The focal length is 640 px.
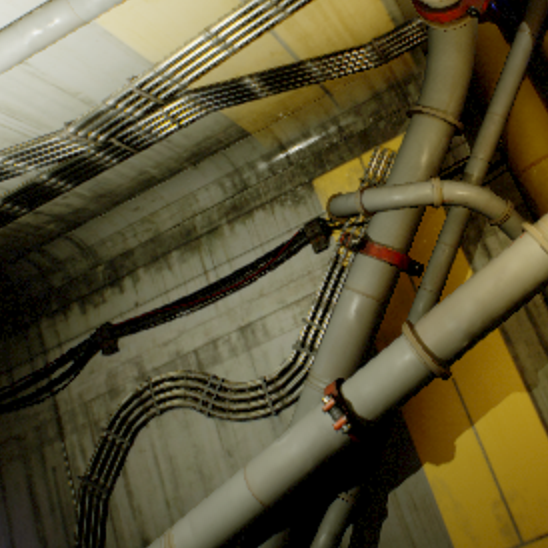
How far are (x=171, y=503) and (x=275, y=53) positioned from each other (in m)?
5.17

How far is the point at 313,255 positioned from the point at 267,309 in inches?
32.9

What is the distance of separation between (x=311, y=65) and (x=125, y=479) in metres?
5.27

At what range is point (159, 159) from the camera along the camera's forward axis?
7.65 metres

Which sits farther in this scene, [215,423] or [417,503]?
[215,423]

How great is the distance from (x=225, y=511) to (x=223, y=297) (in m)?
2.56

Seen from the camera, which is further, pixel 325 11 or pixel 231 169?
pixel 231 169

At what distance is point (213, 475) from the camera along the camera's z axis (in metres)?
7.74

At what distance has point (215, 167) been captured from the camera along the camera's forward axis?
8088 mm

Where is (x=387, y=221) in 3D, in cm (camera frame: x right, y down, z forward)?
(118, -56, 644)

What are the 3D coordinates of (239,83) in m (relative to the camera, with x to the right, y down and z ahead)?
(-0.32, -1.95, 6.52)

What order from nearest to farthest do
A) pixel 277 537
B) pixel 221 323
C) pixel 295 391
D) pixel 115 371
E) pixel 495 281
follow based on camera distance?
pixel 495 281 → pixel 277 537 → pixel 295 391 → pixel 221 323 → pixel 115 371

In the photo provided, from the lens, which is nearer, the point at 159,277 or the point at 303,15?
the point at 303,15

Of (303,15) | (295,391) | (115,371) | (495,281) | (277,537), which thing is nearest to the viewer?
(495,281)

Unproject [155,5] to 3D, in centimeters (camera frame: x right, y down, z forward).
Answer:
(-94, -223, 537)

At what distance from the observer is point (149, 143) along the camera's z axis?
279 inches

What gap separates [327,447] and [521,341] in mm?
2259

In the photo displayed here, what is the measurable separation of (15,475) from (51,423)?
77cm

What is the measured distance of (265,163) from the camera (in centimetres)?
799

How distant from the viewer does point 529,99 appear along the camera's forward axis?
6.43 metres

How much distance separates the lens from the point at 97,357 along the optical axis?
8.70 m

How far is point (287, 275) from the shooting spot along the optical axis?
7.69 metres

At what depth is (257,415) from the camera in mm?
7510
